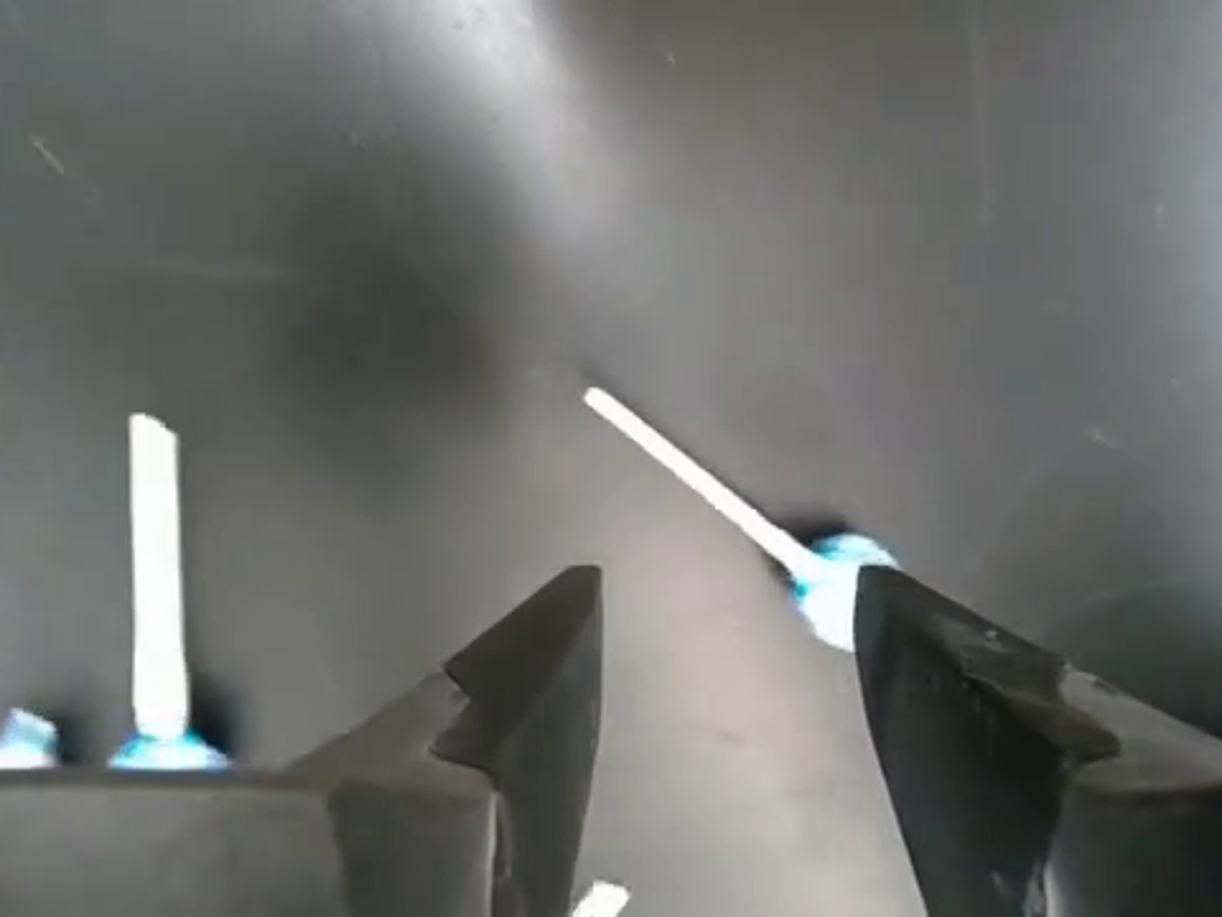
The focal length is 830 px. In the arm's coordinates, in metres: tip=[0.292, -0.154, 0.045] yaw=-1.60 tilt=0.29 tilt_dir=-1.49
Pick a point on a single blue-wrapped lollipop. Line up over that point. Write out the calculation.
Single blue-wrapped lollipop: at (836, 576)
Spot straight below the gripper: (635, 491)
Error right in the picture ≈ 0.041 m
Error up in the picture ≈ -0.021 m
Picture right, in the arm's axes = (cos(yaw), sin(yaw)) = (cos(-1.60), sin(-1.60)) = (-0.029, -1.000)
Picture up, in the arm's axes = (-sin(yaw), cos(yaw)) = (1.000, -0.029)
Move = error right · picture right + error up · picture up = 0.041 · (-0.029, -1.000) + (-0.021) · (1.000, -0.029) = (-0.022, -0.040) m
Target = tip + move = (0.292, -0.154) + (-0.022, -0.040) = (0.270, -0.194) m
Distance to move = √((-0.022)² + (-0.040)²) = 0.046 m
Lined up already (within 0.02 m)? 0.046 ≥ 0.02, so no
